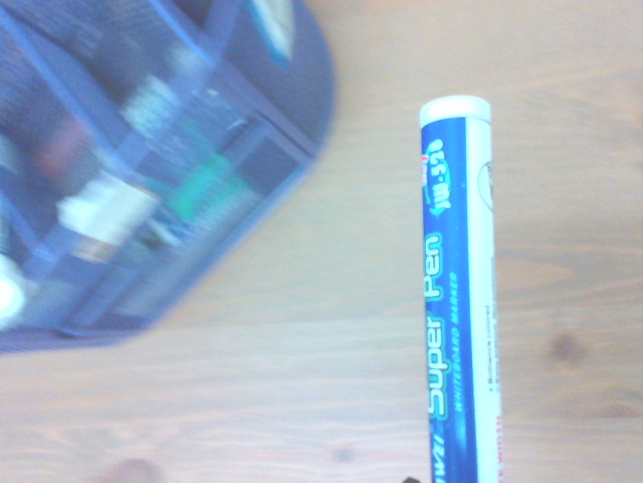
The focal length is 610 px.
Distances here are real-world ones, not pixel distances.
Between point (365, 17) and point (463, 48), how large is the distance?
0.150 ft

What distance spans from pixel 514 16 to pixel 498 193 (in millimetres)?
76

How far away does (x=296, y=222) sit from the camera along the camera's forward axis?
0.268m

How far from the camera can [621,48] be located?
0.247 metres

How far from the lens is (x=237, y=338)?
0.274 meters

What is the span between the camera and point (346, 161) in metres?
0.264

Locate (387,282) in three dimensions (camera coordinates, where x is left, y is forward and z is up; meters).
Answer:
(-0.027, 0.258, -0.020)

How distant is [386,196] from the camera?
0.259 m

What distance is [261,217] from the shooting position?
269mm

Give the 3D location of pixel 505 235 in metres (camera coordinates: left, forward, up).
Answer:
(-0.074, 0.248, 0.000)

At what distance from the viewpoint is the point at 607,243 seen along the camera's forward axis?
9.41 inches

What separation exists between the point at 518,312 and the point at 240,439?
5.23 inches

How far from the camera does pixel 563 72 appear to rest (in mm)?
250

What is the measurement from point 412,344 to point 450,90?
109mm
